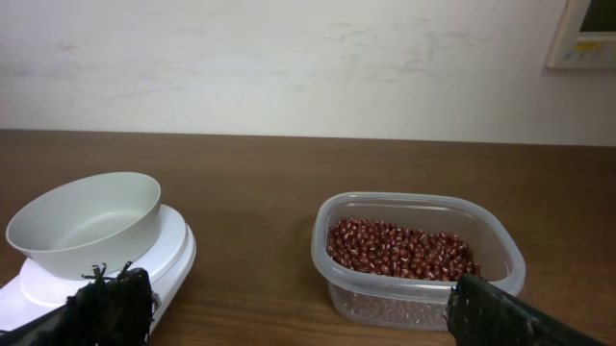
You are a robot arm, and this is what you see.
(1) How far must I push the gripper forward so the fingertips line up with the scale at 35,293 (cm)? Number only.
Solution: 12.2
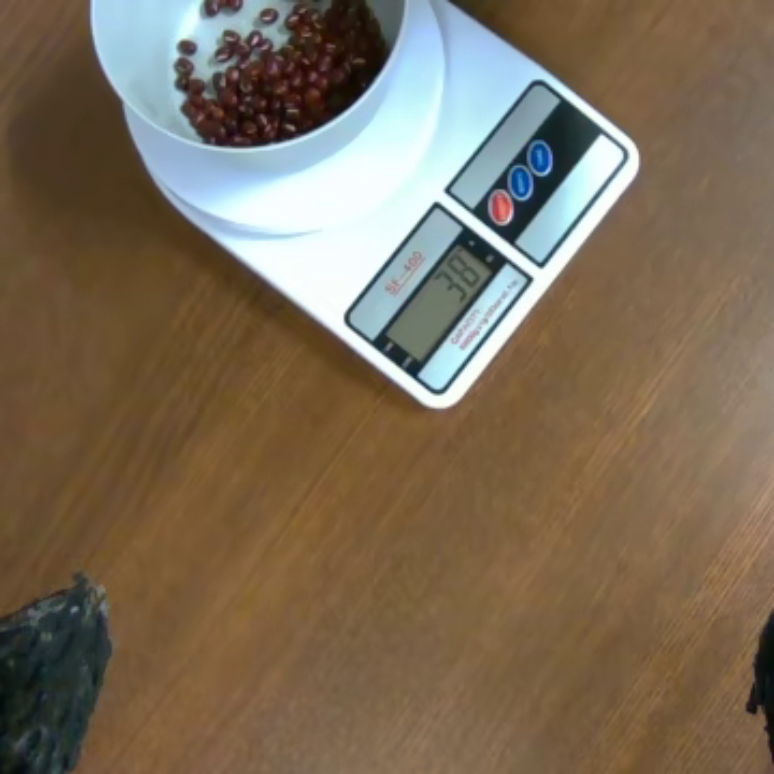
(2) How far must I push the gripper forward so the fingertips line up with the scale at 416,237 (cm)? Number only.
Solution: 23.8
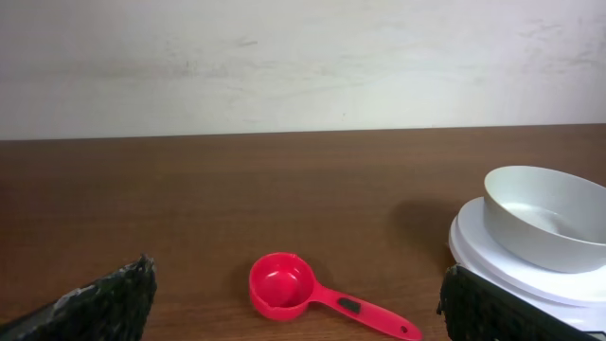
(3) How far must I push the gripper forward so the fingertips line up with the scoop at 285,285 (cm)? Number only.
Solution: 14.5
